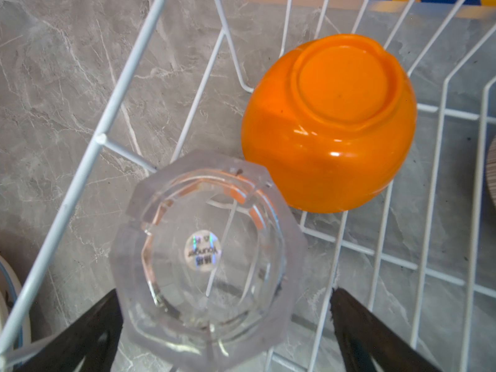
Which item is farther from the fingertips of the robot's gripper, the plate @ 7,275 or the dish rack @ 3,358?
A: the dish rack
B: the plate
=> B
Considering only the image's vertical axis, to reach the orange bowl @ 331,112, which way does the dish rack @ 3,358 need to move?
A: up
B: down
=> A
Measured against the orange bowl @ 331,112, does the dish rack @ 3,358 sit left or right in the frame?
A: right
B: left
=> B
does moving the plate @ 7,275 to the orange bowl @ 331,112 mean bringing it closer to the camera or farther from the camera?
A: closer
B: farther
=> A
